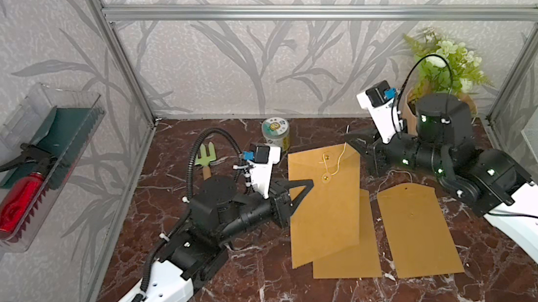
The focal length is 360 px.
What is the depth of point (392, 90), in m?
0.541
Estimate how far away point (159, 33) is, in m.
1.025
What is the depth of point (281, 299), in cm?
85.1
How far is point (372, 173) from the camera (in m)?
0.586
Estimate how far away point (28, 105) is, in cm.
73.3
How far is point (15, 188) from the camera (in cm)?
61.5
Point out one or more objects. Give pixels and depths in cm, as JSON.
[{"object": "aluminium frame back bar", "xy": [508, 12], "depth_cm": 95.5}, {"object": "green dustpan scoop", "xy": [51, 156], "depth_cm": 67.8}]
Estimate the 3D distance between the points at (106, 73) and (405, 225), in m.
0.938
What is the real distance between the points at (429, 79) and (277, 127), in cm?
45.7
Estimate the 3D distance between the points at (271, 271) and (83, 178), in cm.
53.8
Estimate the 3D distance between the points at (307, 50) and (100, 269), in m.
0.831
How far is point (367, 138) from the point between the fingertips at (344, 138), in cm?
7.6
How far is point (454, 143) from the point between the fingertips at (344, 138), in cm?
22.3
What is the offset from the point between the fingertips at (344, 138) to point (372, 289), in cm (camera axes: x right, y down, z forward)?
8.9, 35.7, 19.8
